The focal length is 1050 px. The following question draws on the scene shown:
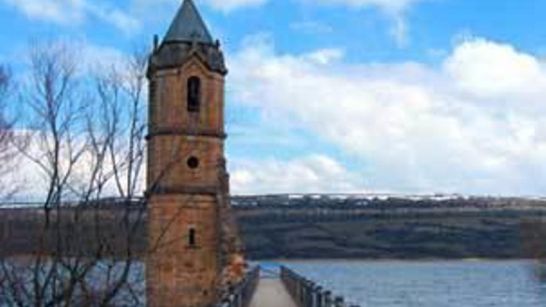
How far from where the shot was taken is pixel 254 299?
33.4 meters

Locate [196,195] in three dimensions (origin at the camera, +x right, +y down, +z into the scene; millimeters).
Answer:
(-2381, 1292, 32531)

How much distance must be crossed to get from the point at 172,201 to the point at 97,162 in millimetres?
18834

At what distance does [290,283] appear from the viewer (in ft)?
131

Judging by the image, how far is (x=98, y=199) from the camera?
537 inches

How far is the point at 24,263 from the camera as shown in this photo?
1447 cm

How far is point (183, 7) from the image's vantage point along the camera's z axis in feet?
110

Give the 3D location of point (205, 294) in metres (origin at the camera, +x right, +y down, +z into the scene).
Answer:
(-2.09, 4.34, 32.28)

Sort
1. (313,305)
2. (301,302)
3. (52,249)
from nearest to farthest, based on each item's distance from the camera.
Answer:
(52,249)
(313,305)
(301,302)

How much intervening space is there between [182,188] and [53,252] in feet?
62.3

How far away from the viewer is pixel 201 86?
3231cm

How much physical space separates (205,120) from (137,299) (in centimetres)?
1817

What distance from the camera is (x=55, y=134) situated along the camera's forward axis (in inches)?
517

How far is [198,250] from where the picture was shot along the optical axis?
32625 millimetres

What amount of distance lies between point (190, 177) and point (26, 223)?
17.5 metres

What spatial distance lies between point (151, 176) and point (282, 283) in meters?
20.2

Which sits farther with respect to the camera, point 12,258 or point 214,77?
point 214,77

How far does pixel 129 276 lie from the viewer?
16.6 m

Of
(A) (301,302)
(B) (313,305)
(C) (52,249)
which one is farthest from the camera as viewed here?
(A) (301,302)

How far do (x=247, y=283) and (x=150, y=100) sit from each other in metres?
6.57

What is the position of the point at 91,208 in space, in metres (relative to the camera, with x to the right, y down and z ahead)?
(-2.35, 0.71, 13.55)

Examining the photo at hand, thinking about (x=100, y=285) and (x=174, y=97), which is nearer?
(x=100, y=285)
